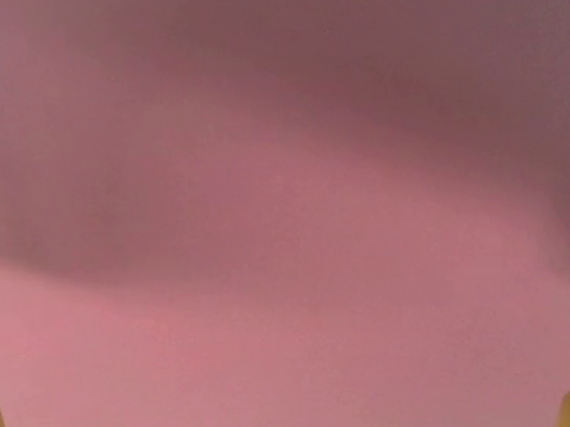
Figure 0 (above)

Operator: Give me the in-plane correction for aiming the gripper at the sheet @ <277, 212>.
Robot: Left by 1 mm, up by 24 mm
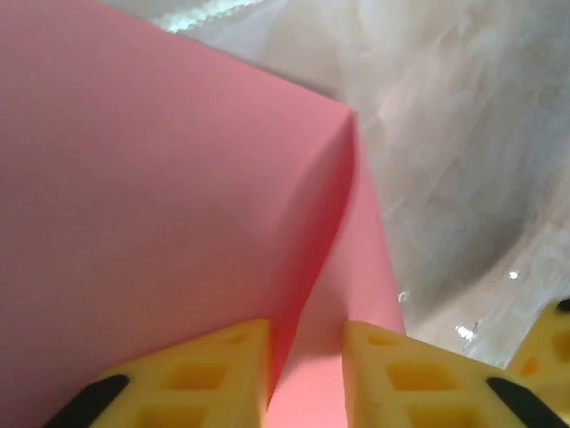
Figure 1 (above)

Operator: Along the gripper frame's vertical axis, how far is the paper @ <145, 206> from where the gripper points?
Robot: Up by 42 mm
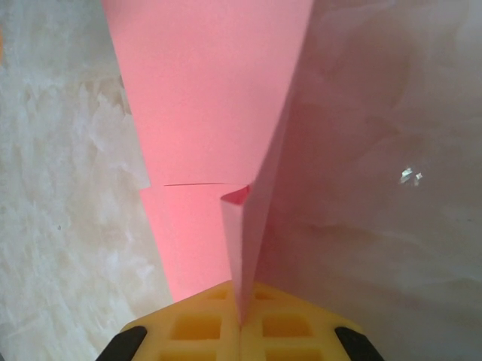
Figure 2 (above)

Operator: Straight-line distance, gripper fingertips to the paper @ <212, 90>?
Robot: 78 mm
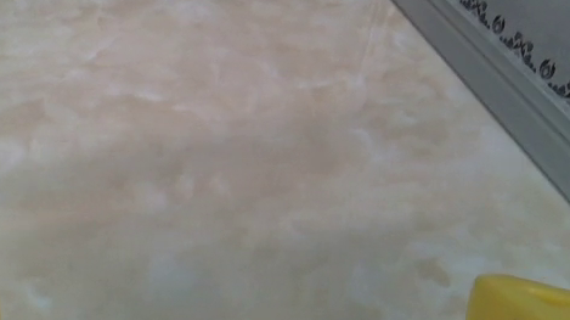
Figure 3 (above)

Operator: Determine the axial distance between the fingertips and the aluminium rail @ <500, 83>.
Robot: 202 mm
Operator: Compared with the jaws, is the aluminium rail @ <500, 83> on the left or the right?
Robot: Right
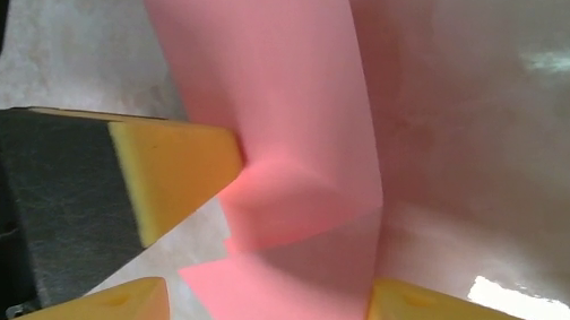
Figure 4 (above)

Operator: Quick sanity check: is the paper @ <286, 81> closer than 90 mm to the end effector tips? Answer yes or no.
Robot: Yes
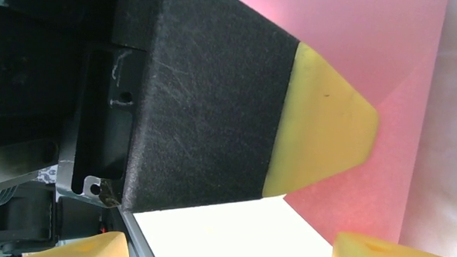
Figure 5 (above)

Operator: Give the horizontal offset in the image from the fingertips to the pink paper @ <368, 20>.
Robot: Right by 66 mm
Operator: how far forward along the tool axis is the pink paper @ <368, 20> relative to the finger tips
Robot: 85 mm
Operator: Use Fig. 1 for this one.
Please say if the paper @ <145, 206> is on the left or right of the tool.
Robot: Left
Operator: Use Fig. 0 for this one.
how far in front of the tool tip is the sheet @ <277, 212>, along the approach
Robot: 23 mm
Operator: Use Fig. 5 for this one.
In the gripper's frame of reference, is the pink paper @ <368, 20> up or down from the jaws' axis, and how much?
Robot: Up by 57 mm
